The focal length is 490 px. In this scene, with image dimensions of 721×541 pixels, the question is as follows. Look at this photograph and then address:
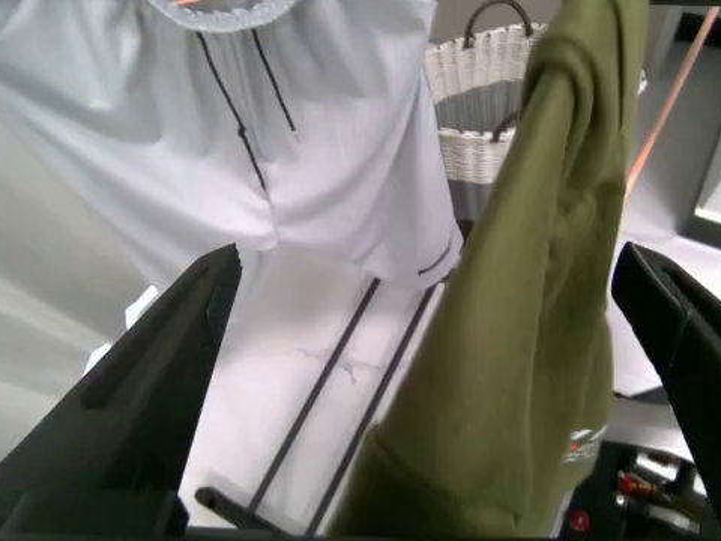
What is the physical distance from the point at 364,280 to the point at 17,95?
0.933 metres

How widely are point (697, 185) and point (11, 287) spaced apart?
1.694m

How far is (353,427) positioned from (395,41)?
88.4cm

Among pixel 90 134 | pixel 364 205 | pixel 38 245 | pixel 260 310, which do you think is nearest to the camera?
pixel 90 134

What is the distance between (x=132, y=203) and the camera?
23.10 inches

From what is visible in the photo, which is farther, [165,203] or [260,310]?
[260,310]

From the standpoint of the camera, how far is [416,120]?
59.8 centimetres

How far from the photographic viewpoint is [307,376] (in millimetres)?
1215

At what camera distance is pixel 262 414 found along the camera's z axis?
1.190 m

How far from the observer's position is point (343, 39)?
0.471m

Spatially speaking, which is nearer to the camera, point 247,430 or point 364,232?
point 364,232

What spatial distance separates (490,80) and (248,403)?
986 mm

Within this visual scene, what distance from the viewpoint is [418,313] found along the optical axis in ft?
4.074

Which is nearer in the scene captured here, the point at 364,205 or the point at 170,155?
the point at 170,155

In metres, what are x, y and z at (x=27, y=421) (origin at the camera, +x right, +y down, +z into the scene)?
(-0.814, 0.371, 1.227)

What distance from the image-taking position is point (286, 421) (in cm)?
116.9

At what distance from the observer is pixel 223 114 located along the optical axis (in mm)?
534

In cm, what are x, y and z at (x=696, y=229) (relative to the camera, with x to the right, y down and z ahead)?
(86.5, -10.6, 119.3)

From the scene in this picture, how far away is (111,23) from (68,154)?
0.152 meters

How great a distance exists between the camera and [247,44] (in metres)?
0.462

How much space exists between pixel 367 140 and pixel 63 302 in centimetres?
94.8

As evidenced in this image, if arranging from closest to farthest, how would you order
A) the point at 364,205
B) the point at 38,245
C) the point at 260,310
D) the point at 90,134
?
the point at 90,134 → the point at 364,205 → the point at 38,245 → the point at 260,310

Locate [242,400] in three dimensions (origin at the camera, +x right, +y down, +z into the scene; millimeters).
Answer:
(-288, 322, 1218)
